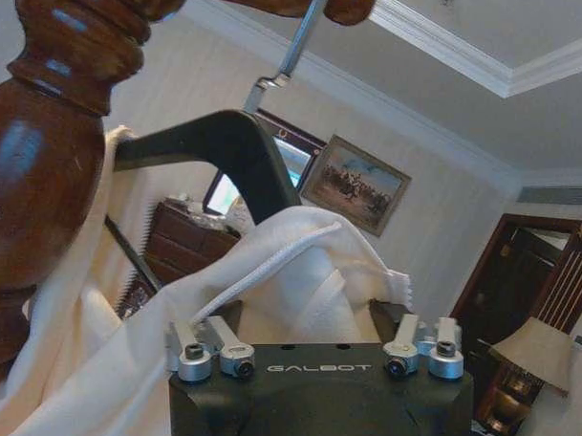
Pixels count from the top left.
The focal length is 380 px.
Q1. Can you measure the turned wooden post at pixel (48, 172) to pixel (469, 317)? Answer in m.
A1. 3.77 m

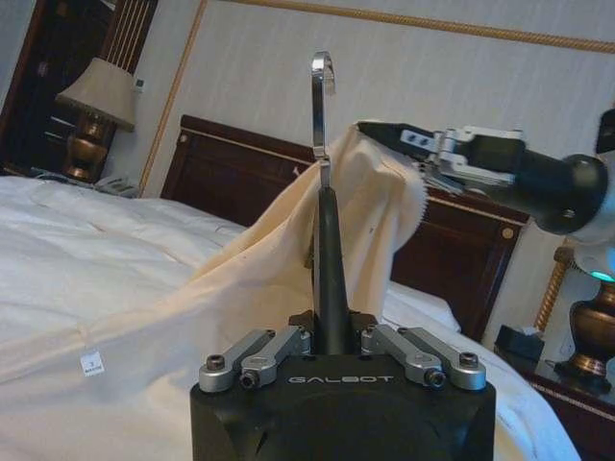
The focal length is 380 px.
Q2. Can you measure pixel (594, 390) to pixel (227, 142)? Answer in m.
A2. 1.98 m

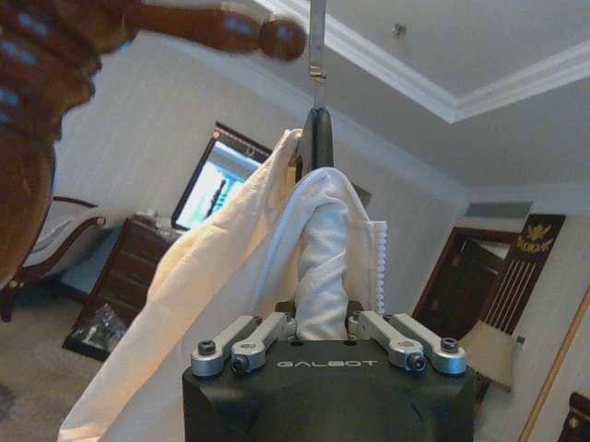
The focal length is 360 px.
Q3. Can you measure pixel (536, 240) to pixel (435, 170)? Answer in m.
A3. 1.24 m

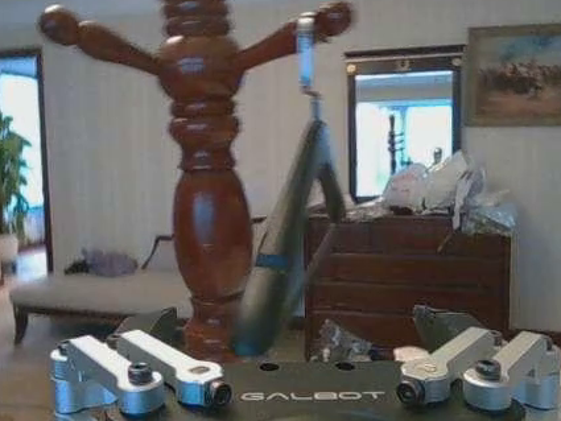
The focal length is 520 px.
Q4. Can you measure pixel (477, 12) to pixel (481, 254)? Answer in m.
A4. 1.52 m

